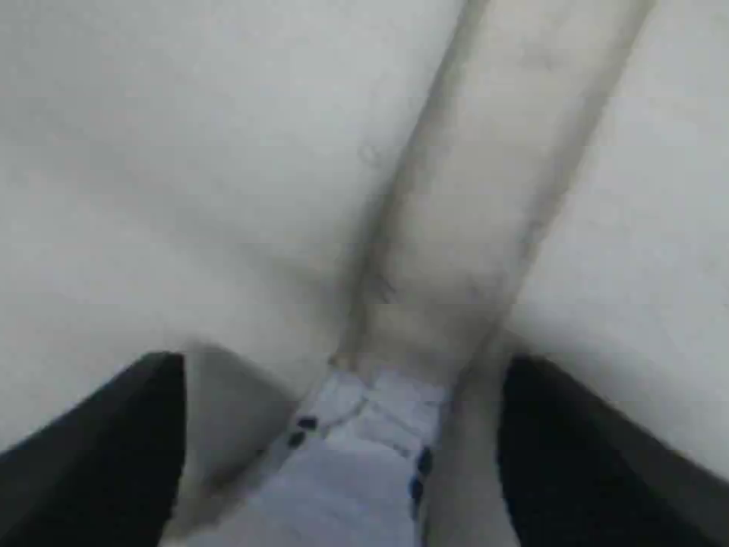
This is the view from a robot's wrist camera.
1. Gripper vs the handle located at (477,191) in the camera picture: move up or move down to point straight at it?
up
2. depth of the handle located at (477,191)
(in meters) Number only.
0.105
3. Should the end effector go left or right so it's aligned with the handle located at (477,191)?
right
